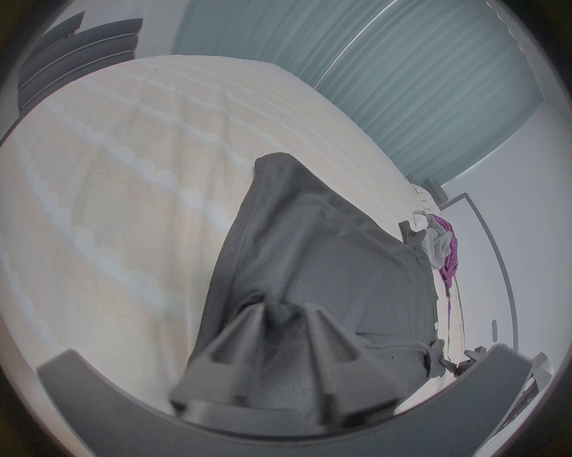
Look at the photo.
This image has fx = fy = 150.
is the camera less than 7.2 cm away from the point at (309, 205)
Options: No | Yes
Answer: No
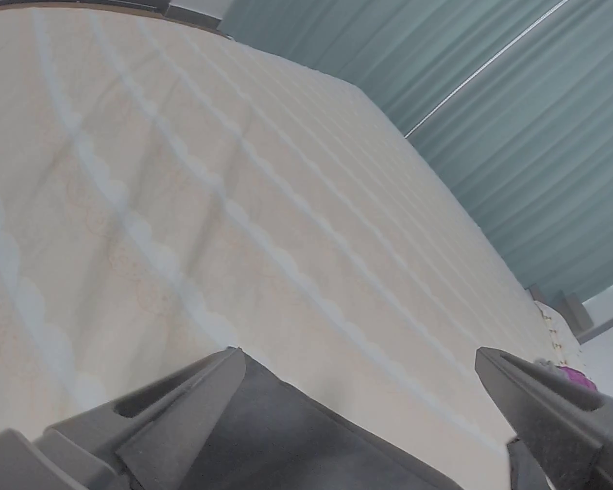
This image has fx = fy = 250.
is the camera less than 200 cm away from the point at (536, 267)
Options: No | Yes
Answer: Yes
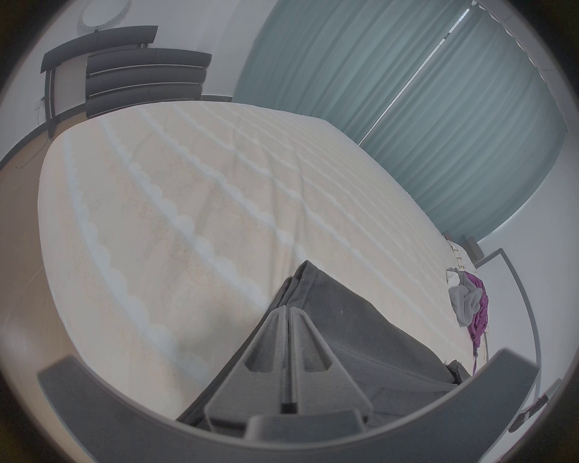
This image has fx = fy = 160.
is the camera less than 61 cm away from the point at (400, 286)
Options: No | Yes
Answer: Yes
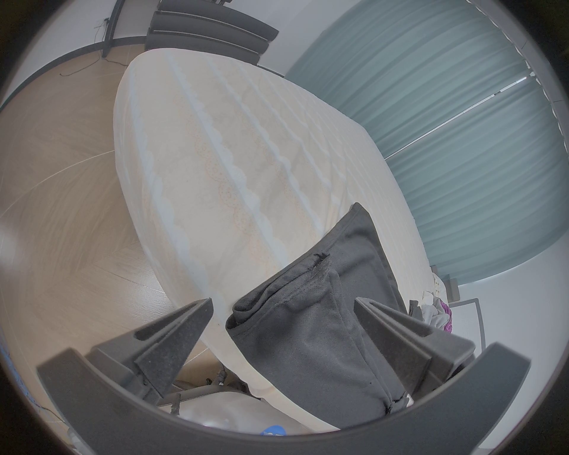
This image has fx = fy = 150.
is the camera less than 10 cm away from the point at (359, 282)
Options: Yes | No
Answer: No
